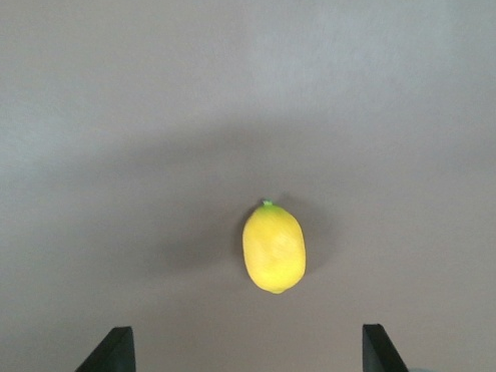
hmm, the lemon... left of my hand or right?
right
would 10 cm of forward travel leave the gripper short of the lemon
yes
